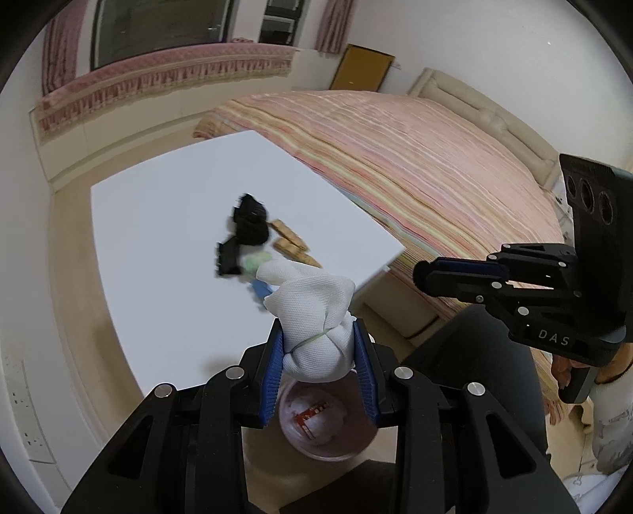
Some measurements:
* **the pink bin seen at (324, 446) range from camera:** 499 millimeters
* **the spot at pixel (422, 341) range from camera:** 644 millimeters
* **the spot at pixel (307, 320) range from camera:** 108 millimeters
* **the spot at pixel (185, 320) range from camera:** 196 millimeters
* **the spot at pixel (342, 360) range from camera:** 107 millimeters
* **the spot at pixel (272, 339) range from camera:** 98 millimeters
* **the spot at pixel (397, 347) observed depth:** 712 millimeters
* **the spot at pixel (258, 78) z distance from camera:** 1413 millimeters
